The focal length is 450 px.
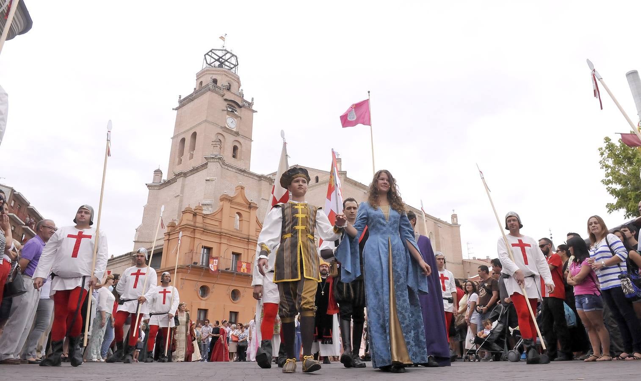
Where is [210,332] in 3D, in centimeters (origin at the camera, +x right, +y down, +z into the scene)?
(-499, 642, 2036)

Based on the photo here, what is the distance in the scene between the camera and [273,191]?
6.30 meters

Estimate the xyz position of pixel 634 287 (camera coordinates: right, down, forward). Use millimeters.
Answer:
(4078, 1260, 5840)

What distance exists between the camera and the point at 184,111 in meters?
47.9

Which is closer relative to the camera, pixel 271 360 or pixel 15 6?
pixel 15 6

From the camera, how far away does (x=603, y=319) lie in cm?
659

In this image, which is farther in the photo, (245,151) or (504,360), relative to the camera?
(245,151)

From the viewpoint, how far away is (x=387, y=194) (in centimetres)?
534

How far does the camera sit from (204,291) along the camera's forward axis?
31.4 meters

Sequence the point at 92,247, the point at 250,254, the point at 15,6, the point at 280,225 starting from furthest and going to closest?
the point at 250,254 > the point at 92,247 > the point at 280,225 > the point at 15,6

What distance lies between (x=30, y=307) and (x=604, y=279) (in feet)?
27.4

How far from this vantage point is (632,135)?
9.95 meters

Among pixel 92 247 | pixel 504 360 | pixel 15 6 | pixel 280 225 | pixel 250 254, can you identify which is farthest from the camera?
pixel 250 254

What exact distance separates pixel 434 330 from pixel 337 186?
2343 millimetres

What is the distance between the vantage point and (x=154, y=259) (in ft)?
118

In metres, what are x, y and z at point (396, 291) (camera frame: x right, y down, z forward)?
(0.80, 1.06, 4.73)

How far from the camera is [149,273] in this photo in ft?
32.5

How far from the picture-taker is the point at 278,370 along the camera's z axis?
5.53 meters

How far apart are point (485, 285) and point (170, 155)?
42124mm

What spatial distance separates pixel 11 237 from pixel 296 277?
4202mm

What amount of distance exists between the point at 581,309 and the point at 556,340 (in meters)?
1.02

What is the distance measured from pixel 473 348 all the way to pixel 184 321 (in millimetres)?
10012
